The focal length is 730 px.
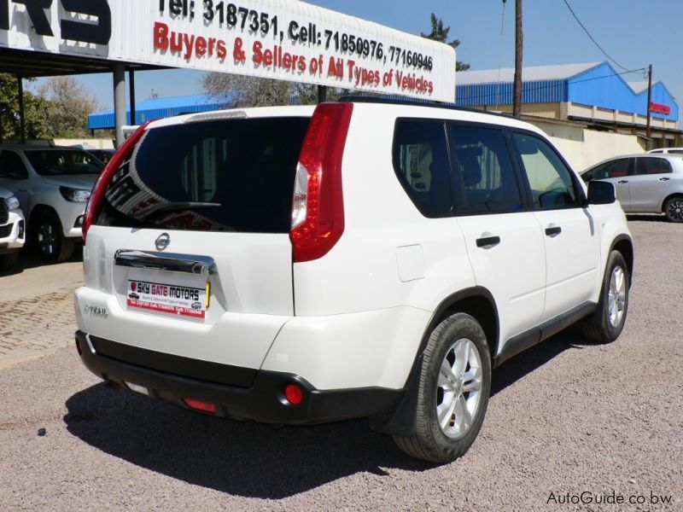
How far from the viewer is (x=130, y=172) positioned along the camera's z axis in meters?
3.75

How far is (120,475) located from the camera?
367cm

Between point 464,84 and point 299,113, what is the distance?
154 feet

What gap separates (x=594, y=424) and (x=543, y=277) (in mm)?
919

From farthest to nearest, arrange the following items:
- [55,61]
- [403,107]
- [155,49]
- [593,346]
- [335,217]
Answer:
[55,61] → [155,49] → [593,346] → [403,107] → [335,217]

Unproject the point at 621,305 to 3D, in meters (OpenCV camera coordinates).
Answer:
(2.40, 0.42, 6.24)

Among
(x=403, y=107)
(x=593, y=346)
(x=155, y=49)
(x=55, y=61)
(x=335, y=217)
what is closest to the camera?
(x=335, y=217)

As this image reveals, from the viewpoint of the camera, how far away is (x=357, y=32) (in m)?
16.6

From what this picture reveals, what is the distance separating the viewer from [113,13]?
11164 millimetres

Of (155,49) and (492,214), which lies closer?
(492,214)

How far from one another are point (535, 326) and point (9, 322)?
17.0ft

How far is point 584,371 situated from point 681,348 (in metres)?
1.20

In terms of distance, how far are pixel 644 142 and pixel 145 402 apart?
4863cm

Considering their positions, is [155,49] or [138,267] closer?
[138,267]

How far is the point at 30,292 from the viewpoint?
8.77 m

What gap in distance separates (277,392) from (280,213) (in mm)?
751

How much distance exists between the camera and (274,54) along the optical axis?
1430 centimetres

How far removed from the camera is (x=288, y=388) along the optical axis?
305 centimetres

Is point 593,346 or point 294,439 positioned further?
point 593,346

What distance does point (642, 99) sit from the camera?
2281 inches

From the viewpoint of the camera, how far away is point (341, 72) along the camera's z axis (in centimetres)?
1633

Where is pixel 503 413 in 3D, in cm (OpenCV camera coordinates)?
(99, 96, 445)

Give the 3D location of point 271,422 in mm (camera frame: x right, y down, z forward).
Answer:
(-297, 713, 3111)
